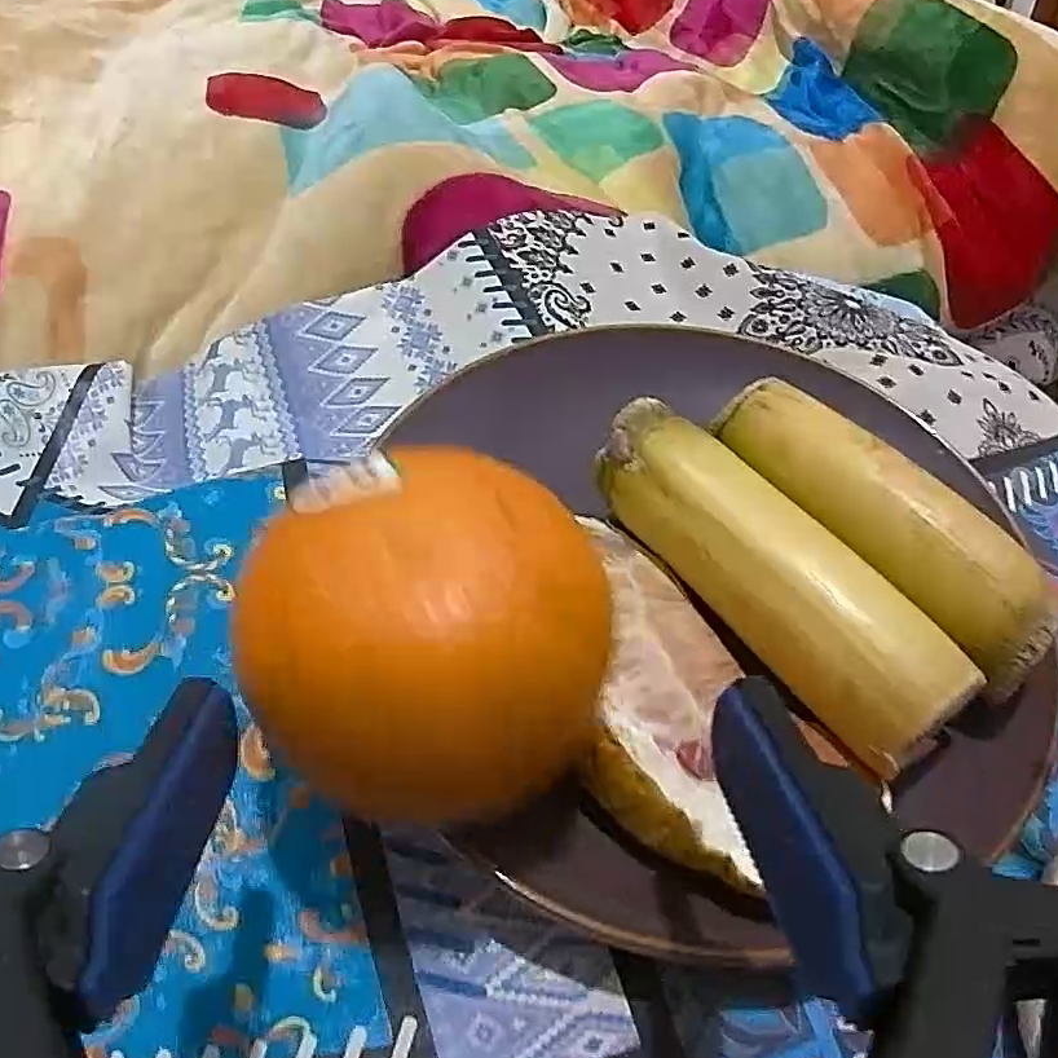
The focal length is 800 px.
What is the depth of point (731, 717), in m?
0.10
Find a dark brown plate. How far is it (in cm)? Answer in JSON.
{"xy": [536, 405], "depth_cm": 23.7}
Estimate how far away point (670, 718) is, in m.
0.15
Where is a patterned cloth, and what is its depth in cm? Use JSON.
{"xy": [25, 171], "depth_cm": 38.9}
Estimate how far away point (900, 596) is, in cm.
16.1
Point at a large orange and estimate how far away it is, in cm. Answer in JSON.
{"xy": [421, 621], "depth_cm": 11.1}
